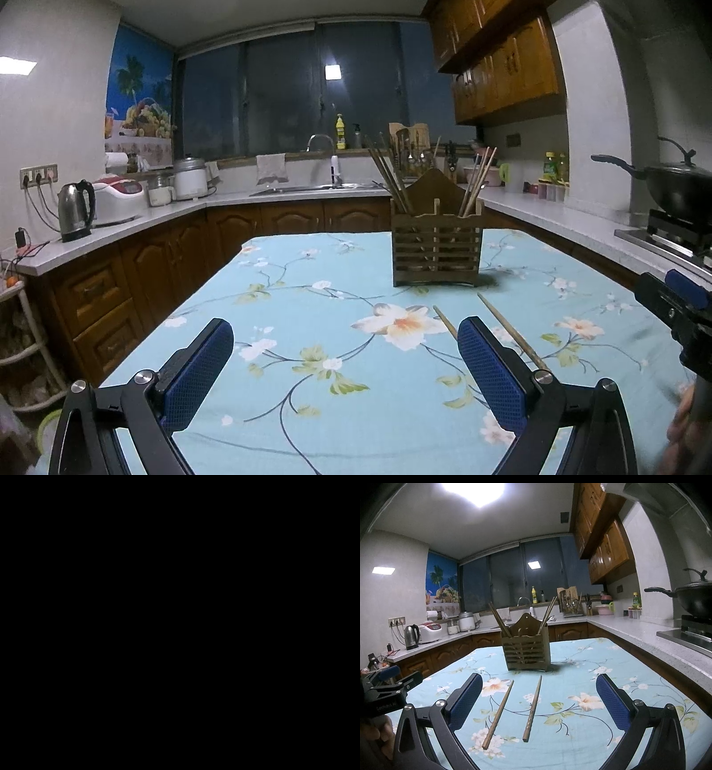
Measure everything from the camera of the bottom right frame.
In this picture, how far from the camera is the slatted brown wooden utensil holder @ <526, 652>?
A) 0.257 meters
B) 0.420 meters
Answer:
B
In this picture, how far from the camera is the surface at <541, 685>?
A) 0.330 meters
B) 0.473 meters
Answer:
A
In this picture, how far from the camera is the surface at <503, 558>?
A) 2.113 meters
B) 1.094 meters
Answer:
A
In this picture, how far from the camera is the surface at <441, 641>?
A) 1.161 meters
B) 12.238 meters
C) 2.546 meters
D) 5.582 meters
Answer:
A
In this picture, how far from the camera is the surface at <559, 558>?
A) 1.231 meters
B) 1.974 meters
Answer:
B
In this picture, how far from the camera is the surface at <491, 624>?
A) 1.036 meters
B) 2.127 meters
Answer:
B
